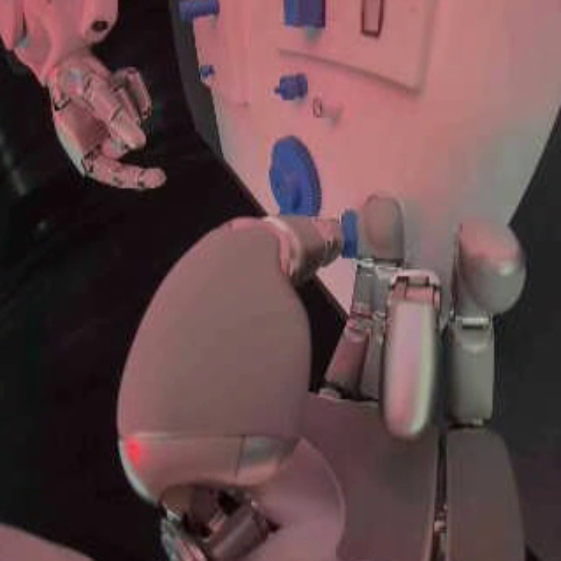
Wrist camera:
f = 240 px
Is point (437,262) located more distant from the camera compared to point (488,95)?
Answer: yes
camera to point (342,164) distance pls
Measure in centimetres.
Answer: It's 13.6 cm away.
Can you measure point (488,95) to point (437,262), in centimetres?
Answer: About 7.1 cm.
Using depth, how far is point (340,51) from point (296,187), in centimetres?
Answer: I get 9.1 cm.
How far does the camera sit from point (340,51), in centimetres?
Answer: 8.9 cm.
